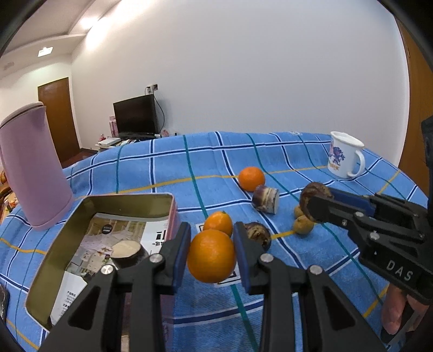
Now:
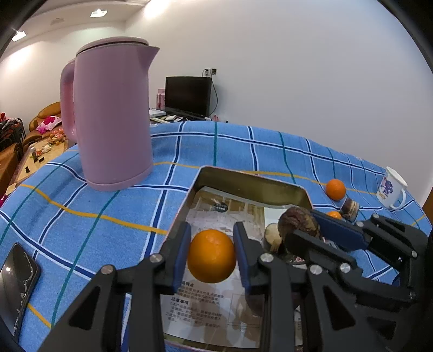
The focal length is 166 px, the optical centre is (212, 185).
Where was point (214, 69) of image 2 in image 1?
[155, 85]
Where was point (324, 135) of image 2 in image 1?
[274, 120]
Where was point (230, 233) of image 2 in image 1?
[108, 252]
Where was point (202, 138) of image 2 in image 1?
[107, 166]
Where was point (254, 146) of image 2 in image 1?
[154, 159]
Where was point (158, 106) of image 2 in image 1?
[113, 133]
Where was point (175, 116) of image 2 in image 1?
[129, 140]
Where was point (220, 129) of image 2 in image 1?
[122, 152]
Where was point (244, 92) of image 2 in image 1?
[187, 99]
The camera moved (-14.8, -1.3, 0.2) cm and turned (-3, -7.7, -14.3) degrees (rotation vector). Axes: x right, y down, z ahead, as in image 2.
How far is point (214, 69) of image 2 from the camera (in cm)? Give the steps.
In image 1: (155, 85)
Lens distortion: too large to triangulate
Depth ≈ 146.7 cm
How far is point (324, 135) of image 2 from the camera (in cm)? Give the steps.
In image 1: (274, 120)
Lens distortion: too large to triangulate
Depth ≈ 107.2 cm
